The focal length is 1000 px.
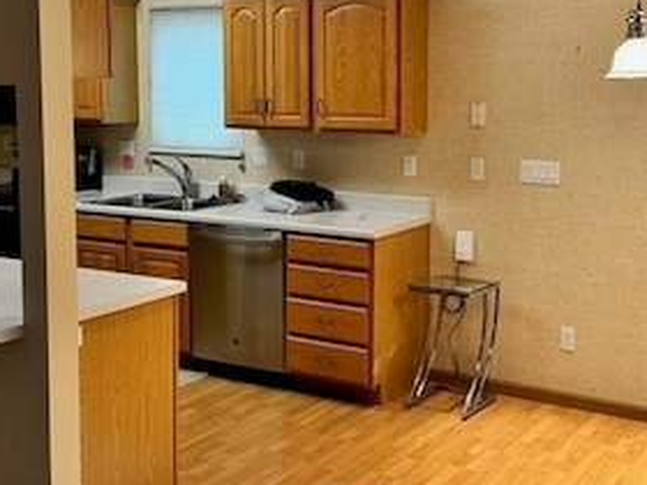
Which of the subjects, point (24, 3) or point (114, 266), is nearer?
point (24, 3)

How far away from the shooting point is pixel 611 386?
4.83m

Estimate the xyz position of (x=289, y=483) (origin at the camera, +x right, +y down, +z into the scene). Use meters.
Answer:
(-0.13, 0.96, 4.05)

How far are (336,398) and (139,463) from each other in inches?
67.8

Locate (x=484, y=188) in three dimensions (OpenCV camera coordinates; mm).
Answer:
(811, -278, 5040)

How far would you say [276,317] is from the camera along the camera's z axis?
5165 millimetres

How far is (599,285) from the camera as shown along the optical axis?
188 inches

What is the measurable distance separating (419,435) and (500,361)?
0.75 metres

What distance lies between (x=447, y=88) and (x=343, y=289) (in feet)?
3.82

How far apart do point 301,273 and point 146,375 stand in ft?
5.33

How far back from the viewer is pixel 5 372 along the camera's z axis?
3015mm

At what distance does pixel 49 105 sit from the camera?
9.24 ft

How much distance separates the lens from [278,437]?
4549mm

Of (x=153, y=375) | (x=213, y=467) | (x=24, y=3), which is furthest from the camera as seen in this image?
(x=213, y=467)

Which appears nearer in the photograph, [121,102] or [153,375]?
[153,375]

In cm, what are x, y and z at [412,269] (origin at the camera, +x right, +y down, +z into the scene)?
(46, 13, 517)

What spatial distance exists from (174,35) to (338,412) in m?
2.57

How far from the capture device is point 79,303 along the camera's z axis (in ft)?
10.6

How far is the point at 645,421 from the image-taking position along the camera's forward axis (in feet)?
15.6

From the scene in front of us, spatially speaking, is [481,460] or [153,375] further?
[481,460]

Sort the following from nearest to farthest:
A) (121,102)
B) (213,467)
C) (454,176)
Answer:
(213,467), (454,176), (121,102)

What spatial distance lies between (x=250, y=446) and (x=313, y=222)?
1.19 metres

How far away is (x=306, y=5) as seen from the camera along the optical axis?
514cm
